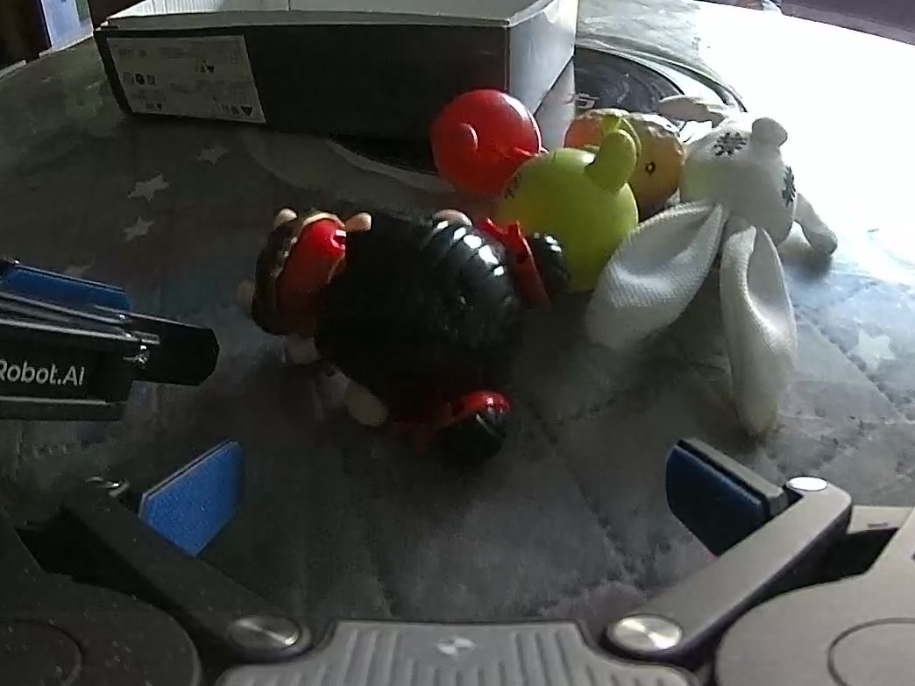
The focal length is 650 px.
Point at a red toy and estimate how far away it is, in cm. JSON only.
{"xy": [486, 135], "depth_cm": 25.9}
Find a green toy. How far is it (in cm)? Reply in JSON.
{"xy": [569, 194], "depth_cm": 19.5}
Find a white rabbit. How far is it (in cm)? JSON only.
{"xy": [740, 202], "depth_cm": 20.2}
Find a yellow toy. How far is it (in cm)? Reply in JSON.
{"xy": [662, 151], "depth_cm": 24.0}
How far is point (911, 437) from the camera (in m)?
0.159
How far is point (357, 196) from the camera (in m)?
0.291
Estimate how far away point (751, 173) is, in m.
0.204
